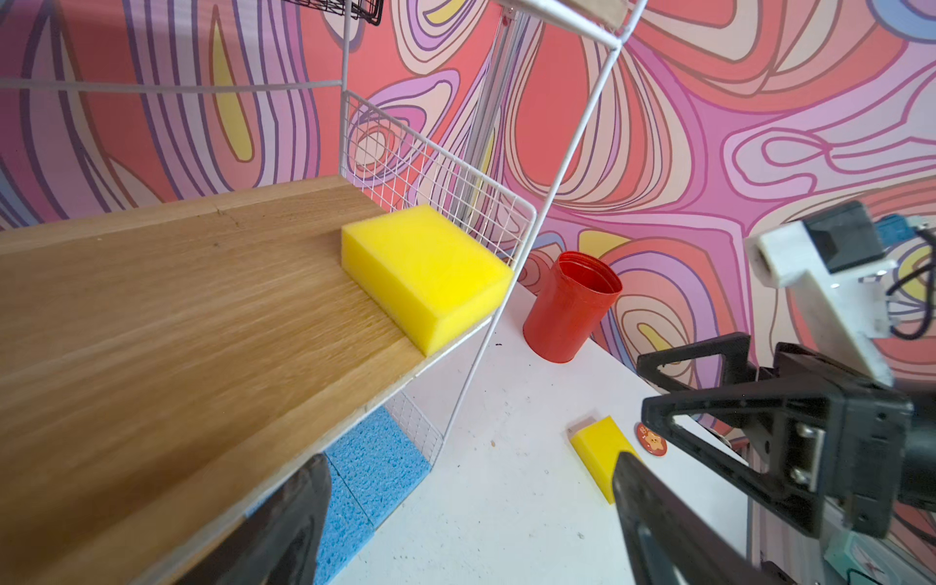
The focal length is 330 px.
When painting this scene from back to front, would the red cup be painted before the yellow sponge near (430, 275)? yes
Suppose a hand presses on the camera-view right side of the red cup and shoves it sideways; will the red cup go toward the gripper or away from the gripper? toward the gripper
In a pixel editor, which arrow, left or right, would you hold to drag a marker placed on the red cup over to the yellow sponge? left
